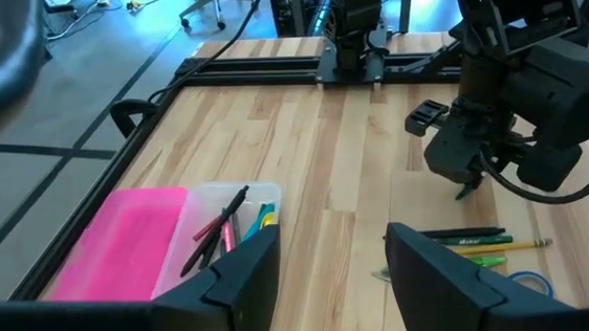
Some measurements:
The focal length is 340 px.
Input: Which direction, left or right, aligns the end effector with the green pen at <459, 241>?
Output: right
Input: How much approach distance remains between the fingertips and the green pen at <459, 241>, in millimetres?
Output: approx. 265 millimetres
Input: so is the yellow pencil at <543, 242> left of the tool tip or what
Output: nope
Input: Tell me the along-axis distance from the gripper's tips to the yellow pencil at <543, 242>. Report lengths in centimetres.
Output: approx. 25.3 centimetres
